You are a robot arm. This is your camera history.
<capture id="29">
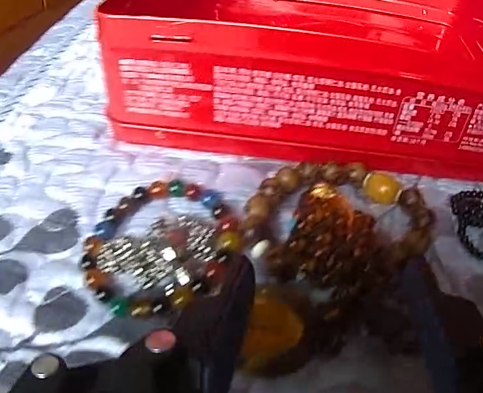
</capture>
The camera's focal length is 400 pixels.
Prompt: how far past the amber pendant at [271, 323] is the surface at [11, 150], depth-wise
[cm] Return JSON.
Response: {"value_cm": 6.5}

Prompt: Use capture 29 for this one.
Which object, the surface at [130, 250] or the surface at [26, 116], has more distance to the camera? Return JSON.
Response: {"value": "surface at [26, 116]"}

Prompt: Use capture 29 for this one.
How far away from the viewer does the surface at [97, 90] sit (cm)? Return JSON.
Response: {"value_cm": 23.3}

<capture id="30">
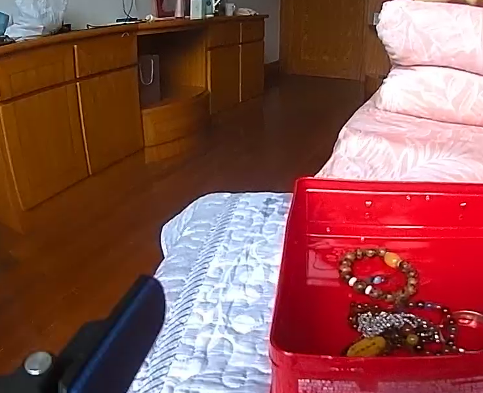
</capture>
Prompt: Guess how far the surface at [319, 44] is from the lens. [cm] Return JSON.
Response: {"value_cm": 389.9}

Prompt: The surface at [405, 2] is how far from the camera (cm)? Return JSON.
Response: {"value_cm": 90.6}

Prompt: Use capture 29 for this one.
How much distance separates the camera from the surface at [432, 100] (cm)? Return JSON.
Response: {"value_cm": 15.5}

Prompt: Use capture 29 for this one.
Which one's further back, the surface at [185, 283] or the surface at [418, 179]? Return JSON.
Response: {"value": "surface at [418, 179]"}

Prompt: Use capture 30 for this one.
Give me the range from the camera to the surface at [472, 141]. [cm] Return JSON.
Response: {"value_cm": 82.9}

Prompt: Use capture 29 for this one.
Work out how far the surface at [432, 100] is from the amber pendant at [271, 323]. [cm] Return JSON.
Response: {"value_cm": 11.3}

